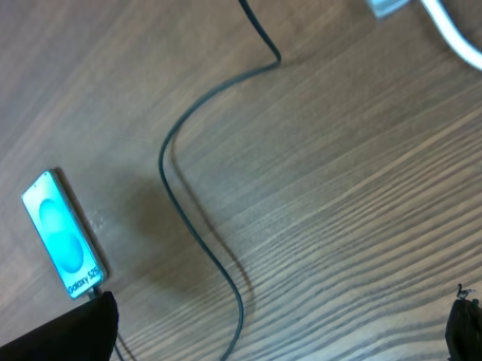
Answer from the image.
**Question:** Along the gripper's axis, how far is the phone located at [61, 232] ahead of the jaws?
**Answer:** Estimated 265mm.

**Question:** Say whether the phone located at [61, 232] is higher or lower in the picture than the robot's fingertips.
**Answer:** The phone located at [61, 232] is higher in the picture.

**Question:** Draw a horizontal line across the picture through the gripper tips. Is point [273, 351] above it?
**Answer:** No.

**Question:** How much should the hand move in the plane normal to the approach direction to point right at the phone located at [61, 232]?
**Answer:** The gripper should go 259mm left and 139mm down.

